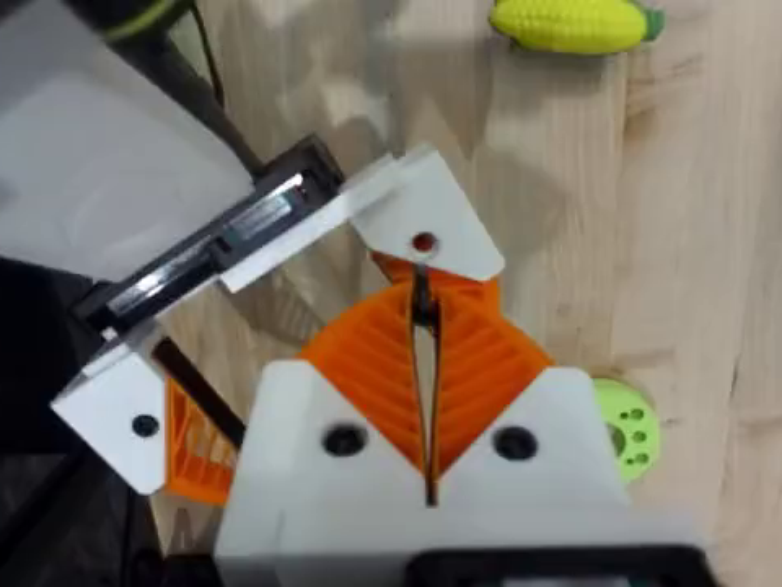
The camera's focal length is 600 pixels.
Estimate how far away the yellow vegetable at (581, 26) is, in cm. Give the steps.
Real span ≈ 9.3 cm
Edges: (494, 26), (662, 26)
Span in pixels = 662 − 494 = 168 px
Depth = focal length × real span / span in pixels = 600 × 9.3 / 168 = 33.2 cm
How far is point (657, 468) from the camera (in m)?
0.462
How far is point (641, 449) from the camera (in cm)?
43.0
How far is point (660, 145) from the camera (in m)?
0.379
